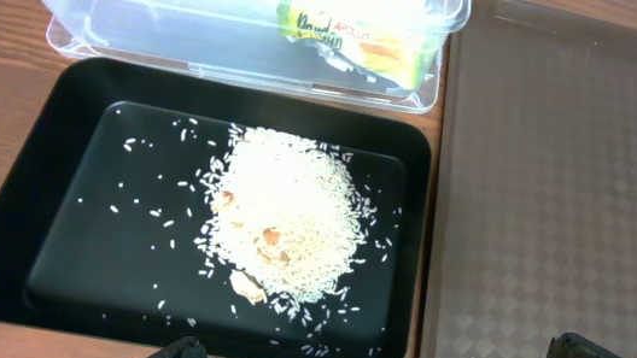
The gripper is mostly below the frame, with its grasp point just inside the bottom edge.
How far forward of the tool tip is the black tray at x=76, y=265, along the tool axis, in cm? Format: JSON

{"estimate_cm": 16}

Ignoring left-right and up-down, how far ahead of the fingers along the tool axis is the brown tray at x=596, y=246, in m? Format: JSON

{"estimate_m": 0.22}

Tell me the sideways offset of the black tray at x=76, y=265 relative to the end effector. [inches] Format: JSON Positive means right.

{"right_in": -8}

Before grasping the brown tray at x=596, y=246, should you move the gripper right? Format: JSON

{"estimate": true}

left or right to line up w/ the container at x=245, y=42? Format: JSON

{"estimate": "left"}

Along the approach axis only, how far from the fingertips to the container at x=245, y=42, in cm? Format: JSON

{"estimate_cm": 26}

